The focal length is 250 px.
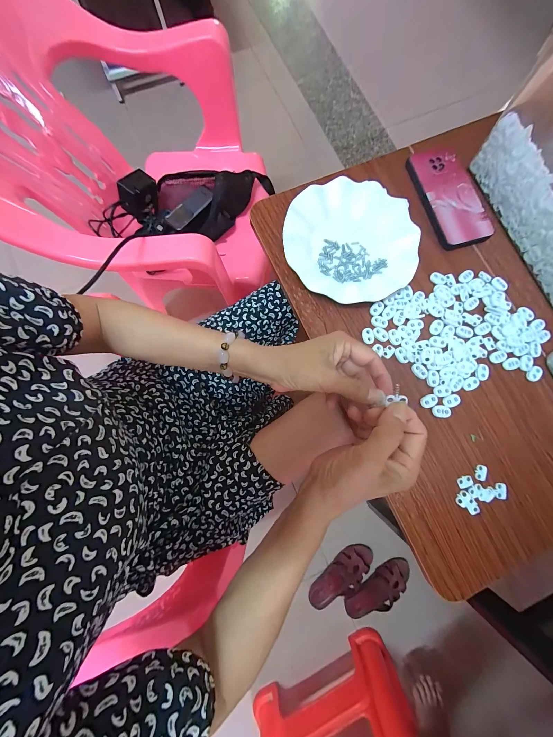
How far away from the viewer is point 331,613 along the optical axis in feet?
2.650

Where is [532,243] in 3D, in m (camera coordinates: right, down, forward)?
(0.363, -0.177, 0.361)

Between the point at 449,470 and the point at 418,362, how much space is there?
0.143 meters

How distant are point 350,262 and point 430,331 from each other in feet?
0.489

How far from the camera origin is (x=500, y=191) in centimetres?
37.5

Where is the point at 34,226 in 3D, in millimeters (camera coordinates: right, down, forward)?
(-368, -216, 386)

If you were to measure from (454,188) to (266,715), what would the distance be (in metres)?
1.261

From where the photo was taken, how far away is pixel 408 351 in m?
0.345

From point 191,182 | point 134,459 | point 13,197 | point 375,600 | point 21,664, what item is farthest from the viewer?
point 375,600

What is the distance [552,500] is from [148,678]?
0.469 meters

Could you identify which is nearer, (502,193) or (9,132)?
(502,193)

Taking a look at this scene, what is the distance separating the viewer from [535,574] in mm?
380

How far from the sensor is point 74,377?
0.235 metres

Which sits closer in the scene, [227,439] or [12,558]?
[12,558]

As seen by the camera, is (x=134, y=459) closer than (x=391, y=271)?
Yes

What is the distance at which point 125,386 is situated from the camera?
393mm

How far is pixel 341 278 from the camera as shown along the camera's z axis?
360mm

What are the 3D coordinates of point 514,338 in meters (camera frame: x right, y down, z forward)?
(0.327, -0.041, 0.348)

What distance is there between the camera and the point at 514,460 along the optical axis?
0.330 meters

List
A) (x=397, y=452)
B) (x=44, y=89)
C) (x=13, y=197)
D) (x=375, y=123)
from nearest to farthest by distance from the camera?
(x=397, y=452) → (x=13, y=197) → (x=44, y=89) → (x=375, y=123)

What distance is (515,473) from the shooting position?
0.326m

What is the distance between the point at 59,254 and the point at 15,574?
0.427 metres

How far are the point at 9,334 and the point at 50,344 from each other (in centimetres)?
3.2
